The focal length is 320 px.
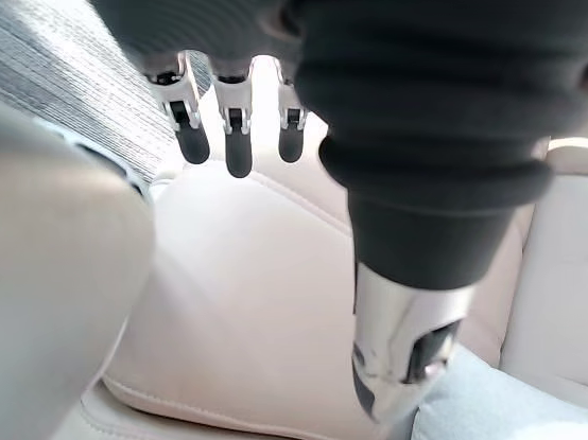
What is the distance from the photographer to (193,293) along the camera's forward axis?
246mm

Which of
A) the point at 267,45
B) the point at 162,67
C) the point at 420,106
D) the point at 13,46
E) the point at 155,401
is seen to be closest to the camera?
the point at 420,106

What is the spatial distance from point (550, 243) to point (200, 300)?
2.035 ft

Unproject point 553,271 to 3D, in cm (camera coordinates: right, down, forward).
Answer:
(44.4, 8.9, 54.9)

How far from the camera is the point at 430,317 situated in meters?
0.07

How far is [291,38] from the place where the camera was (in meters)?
0.06

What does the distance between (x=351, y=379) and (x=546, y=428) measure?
0.20 metres

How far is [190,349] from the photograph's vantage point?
240 mm

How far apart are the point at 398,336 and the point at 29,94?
27.22 inches

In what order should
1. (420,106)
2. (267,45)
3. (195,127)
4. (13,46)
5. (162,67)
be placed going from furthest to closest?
(13,46) > (195,127) > (162,67) > (267,45) > (420,106)

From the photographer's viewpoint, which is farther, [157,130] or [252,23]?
[157,130]

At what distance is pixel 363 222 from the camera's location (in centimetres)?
6.4

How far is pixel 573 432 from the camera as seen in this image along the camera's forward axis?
0.31 meters

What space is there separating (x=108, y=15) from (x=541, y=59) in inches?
3.23

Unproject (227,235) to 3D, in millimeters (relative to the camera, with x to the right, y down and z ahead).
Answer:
(-55, 13, 264)

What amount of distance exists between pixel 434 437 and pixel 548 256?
1.349ft

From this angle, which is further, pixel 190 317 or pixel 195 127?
pixel 190 317

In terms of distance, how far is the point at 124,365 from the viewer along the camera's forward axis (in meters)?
0.23

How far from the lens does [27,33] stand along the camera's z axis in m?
0.53

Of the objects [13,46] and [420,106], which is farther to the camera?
[13,46]

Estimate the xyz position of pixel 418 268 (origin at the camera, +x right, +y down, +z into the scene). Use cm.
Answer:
(2.4, 1.0, 6.2)

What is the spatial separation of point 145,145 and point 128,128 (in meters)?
0.04

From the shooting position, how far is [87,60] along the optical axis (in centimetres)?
56.8
